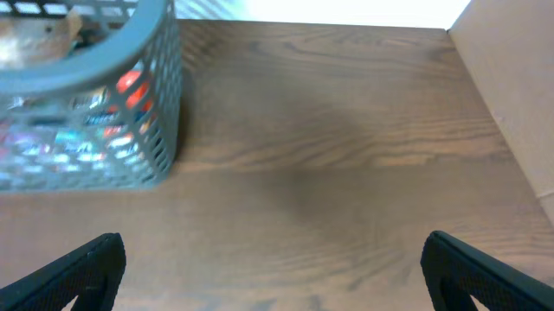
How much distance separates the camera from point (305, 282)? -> roughly 36.9 centimeters
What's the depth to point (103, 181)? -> roughly 34.0 centimeters
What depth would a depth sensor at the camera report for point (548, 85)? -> roughly 44.9 centimeters
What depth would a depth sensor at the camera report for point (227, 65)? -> roughly 53.5 centimeters
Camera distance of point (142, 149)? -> roughly 29.2 centimeters
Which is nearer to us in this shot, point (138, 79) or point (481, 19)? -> point (138, 79)
